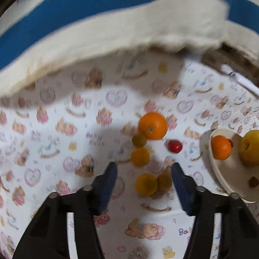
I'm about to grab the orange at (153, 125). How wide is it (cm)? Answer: about 5.0 cm
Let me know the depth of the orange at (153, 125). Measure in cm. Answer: about 19.8 cm
